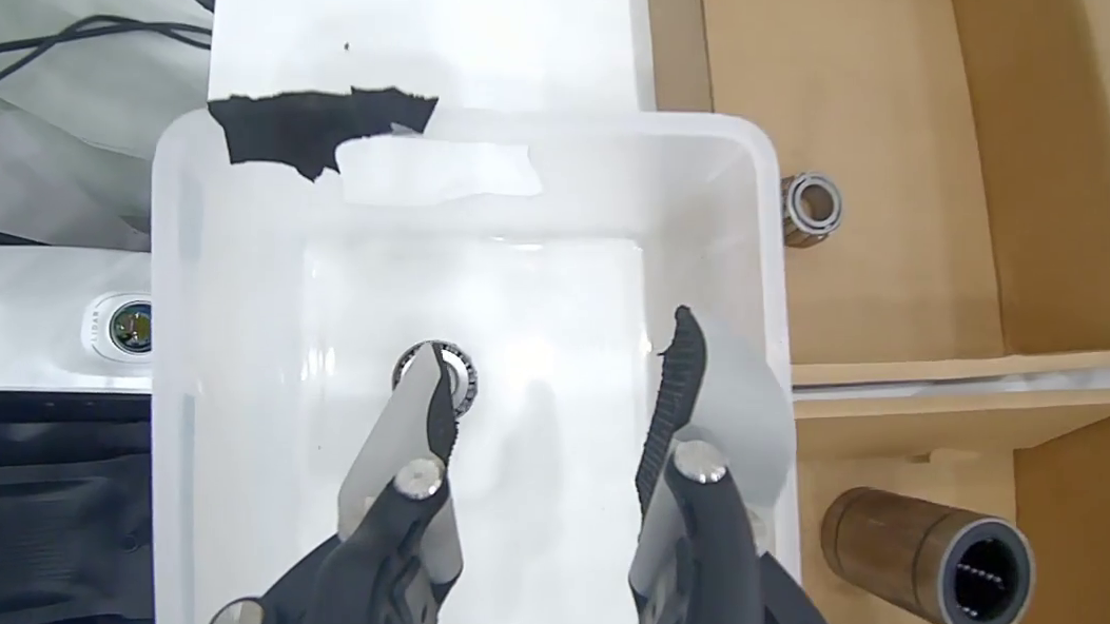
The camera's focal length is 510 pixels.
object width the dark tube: 47 mm
